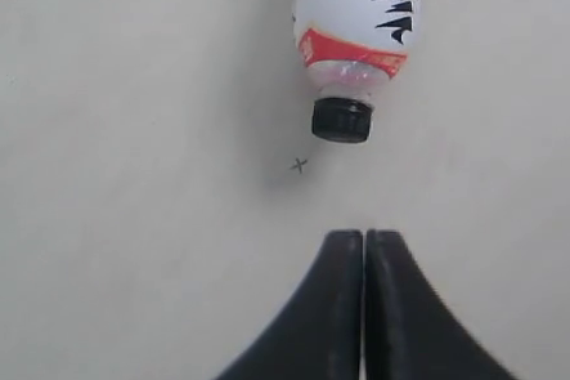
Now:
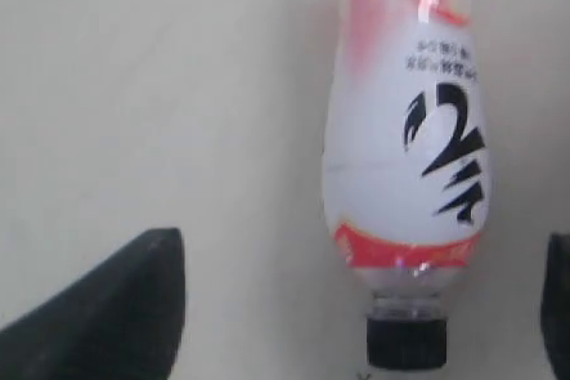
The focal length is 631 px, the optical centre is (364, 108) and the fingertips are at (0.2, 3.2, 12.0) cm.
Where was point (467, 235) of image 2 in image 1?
[397, 50]
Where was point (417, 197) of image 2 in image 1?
[366, 12]
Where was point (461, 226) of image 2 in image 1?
[394, 41]
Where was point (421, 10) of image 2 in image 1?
out of view
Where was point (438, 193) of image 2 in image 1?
[381, 13]
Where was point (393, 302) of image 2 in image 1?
[336, 92]
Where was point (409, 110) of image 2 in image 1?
out of view
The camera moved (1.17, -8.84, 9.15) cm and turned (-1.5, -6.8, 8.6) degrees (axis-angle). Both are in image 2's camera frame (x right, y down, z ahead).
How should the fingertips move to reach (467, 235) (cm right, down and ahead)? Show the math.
In image 1: (397, 50)
Lens distortion: small
Without the rotation = (397, 50) rotated by (1.5, 6.8, -8.6) degrees = (462, 22)
Parallax in y = 22 - 235 = -213 px
Pixels from centre = 22 - 108 = -86 px
Depth = (focal length * move down - pixels from centre * move ahead) / parallax = (631 * (-8.84) - (-86) * 9.15) / (-213) = (-5578.04 - (-786.9)) / (-213) = -4791.14 / (-213) = 22.5 cm
Right of the camera = (x - centre x) * depth / focal length = (467 - 364) * 22.5 / 631 = 3.7 cm
Down from the camera = (y - centre y) * depth / focal length = (235 - 108) * 22.5 / 631 = 4.5 cm
From the fingertips = (right, down, depth) - fingertips = (3.7, 4.5, 22.5) - (0.2, 3.2, 12.0) = (3.5, 1.3, 10.5) cm
Between the fingers? no
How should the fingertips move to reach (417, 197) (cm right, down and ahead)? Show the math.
In image 1: (366, 12)
Lens distortion: small
Without the rotation = (366, 12) rotated by (1.5, 6.8, -8.6) degrees = (425, -10)
Parallax in y = -10 - 197 = -207 px
Pixels from centre = -10 - 108 = -118 px
Depth = (focal length * move down - pixels from centre * move ahead) / parallax = (631 * (-8.84) - (-118) * 9.15) / (-207) = (-5578.04 - (-1079.7)) / (-207) = -4498.34 / (-207) = 21.7 cm
Right of the camera = (x - centre x) * depth / focal length = (417 - 364) * 21.7 / 631 = 1.8 cm
Down from the camera = (y - centre y) * depth / focal length = (197 - 108) * 21.7 / 631 = 3.1 cm
From the fingertips = (right, down, depth) - fingertips = (1.8, 3.1, 21.7) - (0.2, 3.2, 12.0) = (1.6, -0.1, 9.7) cm
Between the fingers? no
